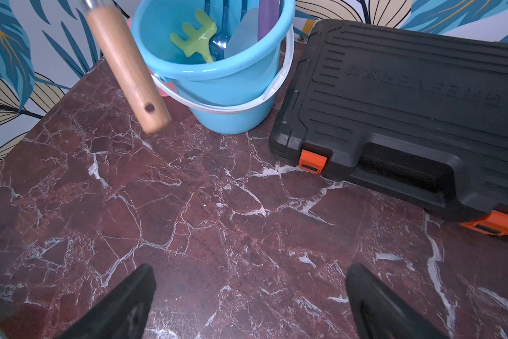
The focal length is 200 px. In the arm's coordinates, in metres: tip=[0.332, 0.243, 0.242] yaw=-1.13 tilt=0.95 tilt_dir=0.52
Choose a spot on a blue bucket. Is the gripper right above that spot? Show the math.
Blue bucket: at (227, 89)
Going straight down, the gripper lands at: (266, 272)
Gap right in the picture ≈ -0.040 m
Gap up in the picture ≈ 0.197 m
Picture right, in the arm's axes = (cos(yaw), sin(yaw)) = (cos(-1.13), sin(-1.13)) = (0.427, -0.904)
Picture up, in the arm's axes = (-sin(yaw), cos(yaw)) = (0.904, 0.427)
Move = gap right × picture right + gap up × picture up = -0.040 × (0.427, -0.904) + 0.197 × (0.904, 0.427) = (0.161, 0.120) m
New position = tip + move = (0.332, 0.243) + (0.161, 0.120) = (0.493, 0.363) m
Length of the move = √(0.161² + 0.120²) = 0.201 m
Lined up (within 0.02 m)? 0.201 ≥ 0.02, so no
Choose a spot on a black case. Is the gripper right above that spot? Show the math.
Black case: at (418, 109)
Going straight down, the gripper lands at: (266, 272)
Gap right in the picture ≈ 0.223 m
Gap up in the picture ≈ 0.193 m
Picture right, in the arm's axes = (cos(yaw), sin(yaw)) = (cos(-1.13), sin(-1.13)) = (0.427, -0.904)
Picture up, in the arm's axes = (-sin(yaw), cos(yaw)) = (0.904, 0.427)
Move = gap right × picture right + gap up × picture up = 0.223 × (0.427, -0.904) + 0.193 × (0.904, 0.427) = (0.270, -0.119) m
New position = tip + move = (0.332, 0.243) + (0.270, -0.119) = (0.602, 0.124) m
Length of the move = √(0.270² + (-0.119)²) = 0.295 m
Lined up (within 0.02 m)? 0.295 ≥ 0.02, so no
